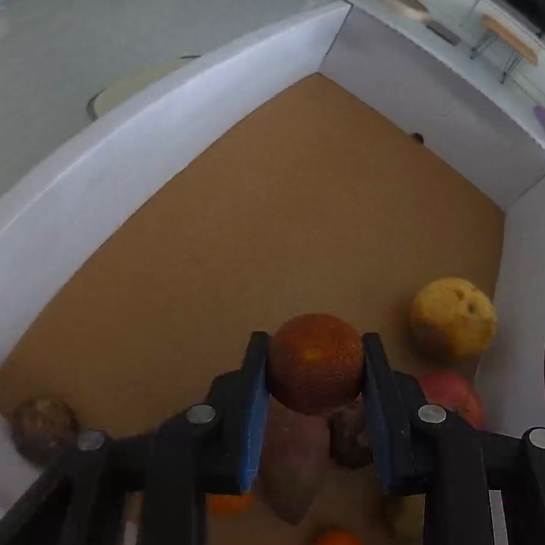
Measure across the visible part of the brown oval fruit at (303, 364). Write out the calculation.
Real size ~ 2.6 cm
Opposite edges: (268, 364), (363, 364)
Size in pixels = 363 - 268 = 95 px
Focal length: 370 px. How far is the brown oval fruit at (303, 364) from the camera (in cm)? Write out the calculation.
Distance from the camera = focal length * real size / size in pixels = 370 * 2.6 / 95 = 10.1 cm
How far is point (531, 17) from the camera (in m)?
2.02
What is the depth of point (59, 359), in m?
0.18
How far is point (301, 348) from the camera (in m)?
0.10
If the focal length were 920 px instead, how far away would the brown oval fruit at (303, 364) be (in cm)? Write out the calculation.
Distance from the camera = focal length * real size / size in pixels = 920 * 2.6 / 95 = 25.2 cm
